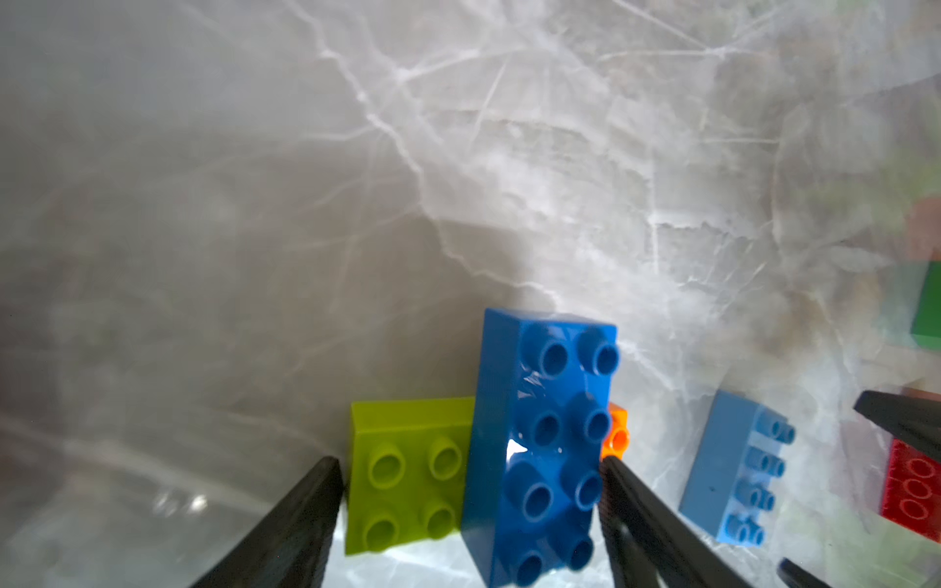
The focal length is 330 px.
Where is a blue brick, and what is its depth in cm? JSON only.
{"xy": [547, 356], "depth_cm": 8.2}
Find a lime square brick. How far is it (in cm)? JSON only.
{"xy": [409, 435], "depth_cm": 8.7}
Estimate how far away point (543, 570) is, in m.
0.080
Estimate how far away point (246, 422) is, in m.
0.090
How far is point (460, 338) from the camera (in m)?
0.113
